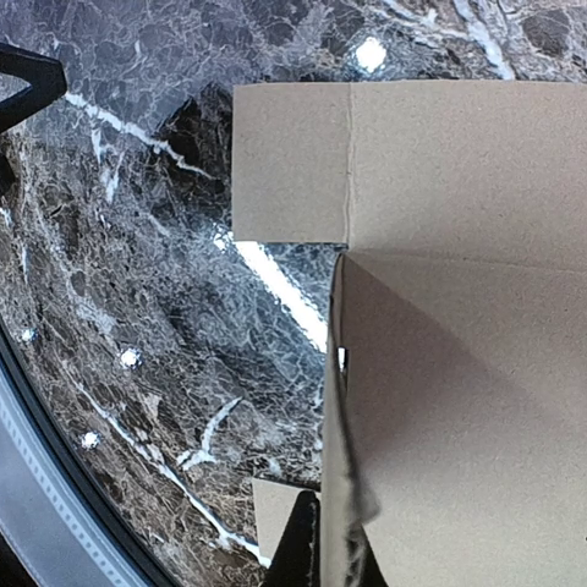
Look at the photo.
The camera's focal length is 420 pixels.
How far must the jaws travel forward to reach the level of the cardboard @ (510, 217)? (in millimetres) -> ~58 mm
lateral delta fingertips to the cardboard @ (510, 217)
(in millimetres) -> right: 58 mm
